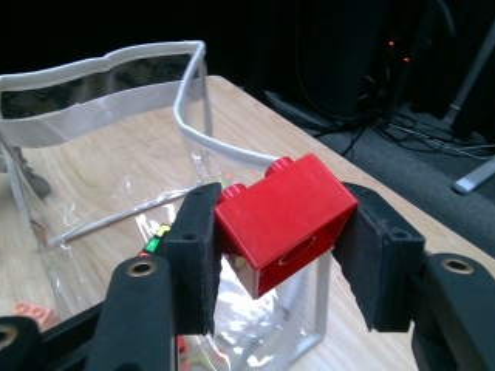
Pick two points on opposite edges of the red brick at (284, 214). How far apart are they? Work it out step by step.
Real size ≈ 3.5 cm
Edge pixels: (227, 253), (338, 179)
Size in pixels = √((338 - 227)² + (253 - 179)²) = 133 px
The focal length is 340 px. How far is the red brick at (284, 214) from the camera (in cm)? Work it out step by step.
Depth = focal length × real size / size in pixels = 340 × 3.5 / 133 = 8.9 cm
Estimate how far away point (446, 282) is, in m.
0.061
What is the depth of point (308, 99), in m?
1.727
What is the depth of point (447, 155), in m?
1.738
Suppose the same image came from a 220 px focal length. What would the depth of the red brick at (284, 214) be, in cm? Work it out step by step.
Depth = focal length × real size / size in pixels = 220 × 3.5 / 133 = 5.8 cm
